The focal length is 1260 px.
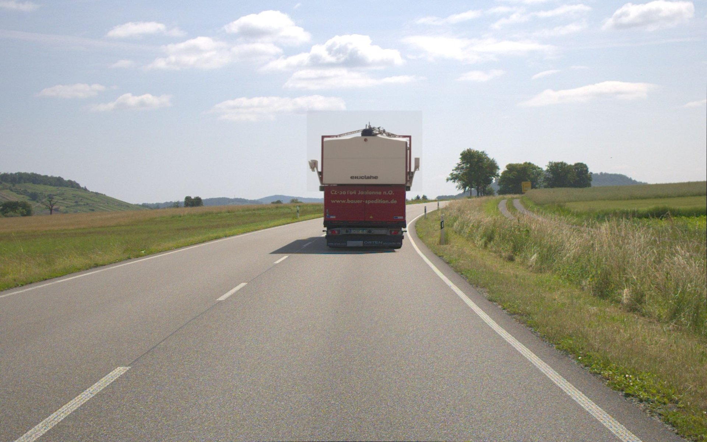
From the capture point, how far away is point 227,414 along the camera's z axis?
29.5 feet

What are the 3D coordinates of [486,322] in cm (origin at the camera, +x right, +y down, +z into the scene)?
(172, 133, 1592)

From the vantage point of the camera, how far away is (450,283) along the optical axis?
23656 millimetres

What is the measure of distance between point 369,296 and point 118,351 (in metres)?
7.83

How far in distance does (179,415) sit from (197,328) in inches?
238

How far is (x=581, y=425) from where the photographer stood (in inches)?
338

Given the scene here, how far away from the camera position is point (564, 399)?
9775mm

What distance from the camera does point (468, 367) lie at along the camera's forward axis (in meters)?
11.7

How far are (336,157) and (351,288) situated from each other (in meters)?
16.7

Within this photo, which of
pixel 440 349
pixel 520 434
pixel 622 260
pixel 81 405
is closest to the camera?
pixel 520 434

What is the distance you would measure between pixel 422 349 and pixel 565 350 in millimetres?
1519

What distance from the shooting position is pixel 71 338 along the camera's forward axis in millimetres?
14119

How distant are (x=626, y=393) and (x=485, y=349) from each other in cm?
303

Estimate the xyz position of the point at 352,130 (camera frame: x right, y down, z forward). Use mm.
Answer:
(43, -2587, 38114)

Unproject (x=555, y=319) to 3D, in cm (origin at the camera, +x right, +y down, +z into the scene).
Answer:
(260, 130, 1606)

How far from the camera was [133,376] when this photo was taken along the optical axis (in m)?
10.9

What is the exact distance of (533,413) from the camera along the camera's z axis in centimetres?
913

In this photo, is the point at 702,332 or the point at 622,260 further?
the point at 622,260

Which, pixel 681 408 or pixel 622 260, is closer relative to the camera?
pixel 681 408

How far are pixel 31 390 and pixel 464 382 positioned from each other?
11.7 feet

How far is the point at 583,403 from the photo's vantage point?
31.5ft

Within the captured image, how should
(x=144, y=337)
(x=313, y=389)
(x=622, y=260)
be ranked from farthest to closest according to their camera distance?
(x=622, y=260) → (x=144, y=337) → (x=313, y=389)

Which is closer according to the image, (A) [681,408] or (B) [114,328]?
(A) [681,408]
